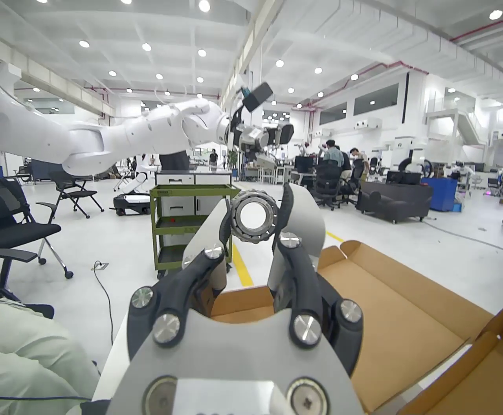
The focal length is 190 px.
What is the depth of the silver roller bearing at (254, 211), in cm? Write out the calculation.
Actual size ≈ 3.4 cm
Opposite edges: (254, 190), (254, 243)
Size in the image = 243 − 190 = 53 px
Depth = focal length × actual size ÷ size in the image = 190 × 3.4 ÷ 53 = 12.2 cm
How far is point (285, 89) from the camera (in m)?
6.445
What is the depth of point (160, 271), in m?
1.549
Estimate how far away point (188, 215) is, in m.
1.786
